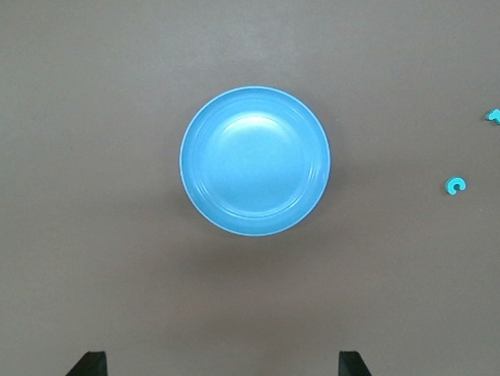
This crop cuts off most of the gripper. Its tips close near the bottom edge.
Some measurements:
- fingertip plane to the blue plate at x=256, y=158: 14.9 inches.
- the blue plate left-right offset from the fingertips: 0.8 inches to the right.
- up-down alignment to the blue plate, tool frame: 4.0 inches up.
